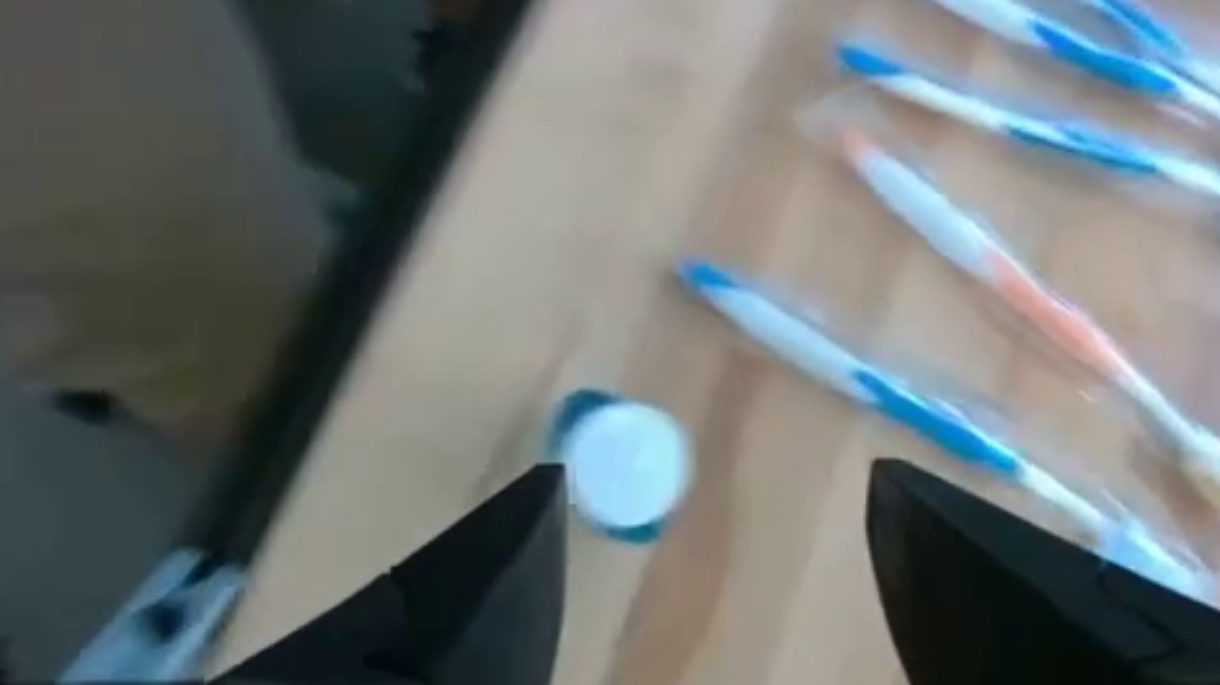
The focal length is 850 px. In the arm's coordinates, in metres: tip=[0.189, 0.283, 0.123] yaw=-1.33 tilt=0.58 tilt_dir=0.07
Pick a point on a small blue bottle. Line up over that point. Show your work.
Small blue bottle: at (619, 466)
Where the gripper would land: (686, 517)
Error right in the image ≈ -0.012 m
Error up in the image ≈ 0.008 m
Image right, in the arm's axes = (cos(yaw), sin(yaw)) = (cos(-1.33), sin(-1.33)) = (0.238, -0.971)
Image up, in the arm's axes = (-sin(yaw), cos(yaw)) = (0.971, 0.238)
Move = error right * image right + error up * image up = -0.012 * (0.238, -0.971) + 0.008 * (0.971, 0.238) = (0.005, 0.014) m
Target = tip + move = (0.189, 0.283) + (0.005, 0.014) = (0.194, 0.297) m
Distance to move = sqrt(0.005^2 + 0.014^2) = 0.015 m
Lined up to begin with (within 0.02 m)? 0.015 < 0.02, so yes
